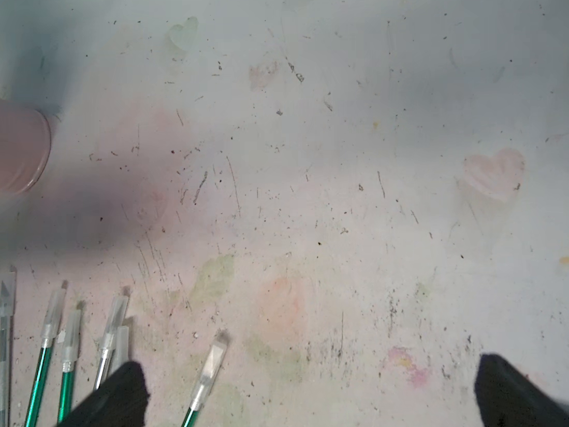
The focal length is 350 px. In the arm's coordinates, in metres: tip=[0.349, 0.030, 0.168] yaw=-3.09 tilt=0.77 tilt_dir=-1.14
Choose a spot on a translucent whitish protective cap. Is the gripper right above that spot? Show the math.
Translucent whitish protective cap: pixel (54, 312)
Spot straight below the gripper: (382, 309)
Offset right in the picture ~ -0.300 m
Offset up in the picture ~ -0.015 m
Picture right, in the arm's axes = (cos(yaw), sin(yaw)) = (cos(-3.09), sin(-3.09)) = (-0.999, -0.052)
Picture up, in the arm's axes = (-sin(yaw), cos(yaw)) = (0.052, -0.999)
Move = offset right * picture right + offset up * picture up = -0.300 * (-0.999, -0.052) + (-0.015) * (0.052, -0.999) = (0.299, 0.031) m
New position = tip + move = (0.349, 0.030) + (0.299, 0.031) = (0.648, 0.061) m
Distance to move = sqrt(0.299**2 + 0.031**2) = 0.301 m
Lined up (within 0.02 m)? 0.301 >= 0.02, so no
